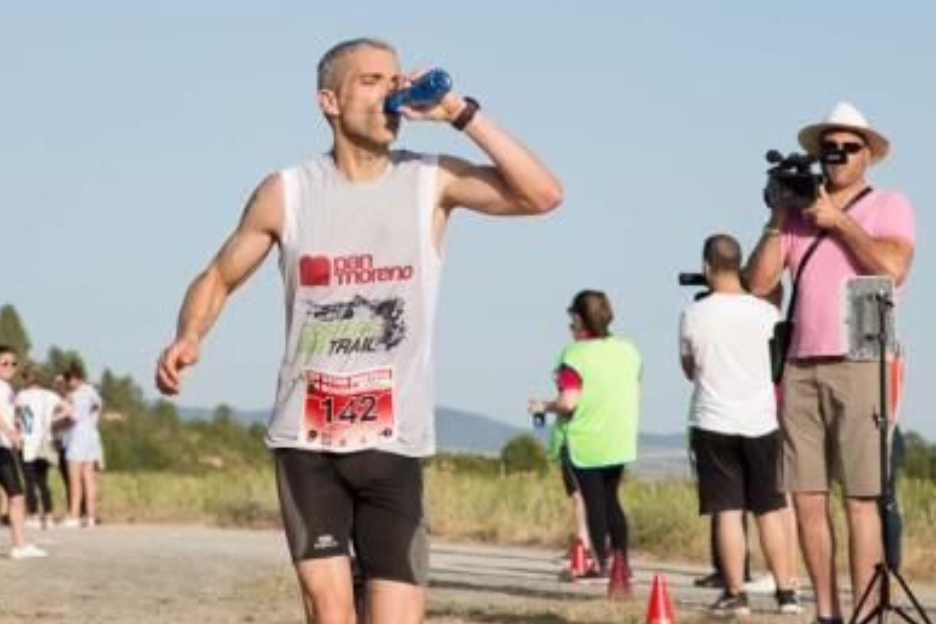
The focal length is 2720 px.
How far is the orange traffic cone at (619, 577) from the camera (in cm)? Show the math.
Endpoints: (619, 550), (619, 599)
True span ≈ 31.2 cm
Span in the image = 599 - 550 = 49 px
Depth = focal length * true span / span in the image = 2720 * 31.2 / 49 = 1731.9 cm
